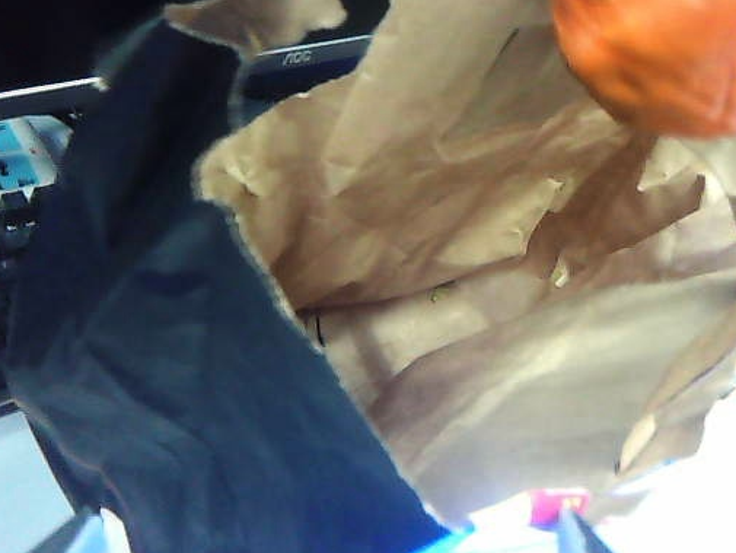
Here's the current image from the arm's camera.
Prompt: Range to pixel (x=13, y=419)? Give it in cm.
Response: 38.6

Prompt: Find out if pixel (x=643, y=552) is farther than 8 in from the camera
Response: yep

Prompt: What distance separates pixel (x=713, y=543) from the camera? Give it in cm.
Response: 44.5

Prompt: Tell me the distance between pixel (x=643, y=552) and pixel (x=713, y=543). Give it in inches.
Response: 2.2

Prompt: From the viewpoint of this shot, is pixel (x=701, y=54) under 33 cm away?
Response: yep

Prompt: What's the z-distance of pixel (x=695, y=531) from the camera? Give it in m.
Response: 0.448

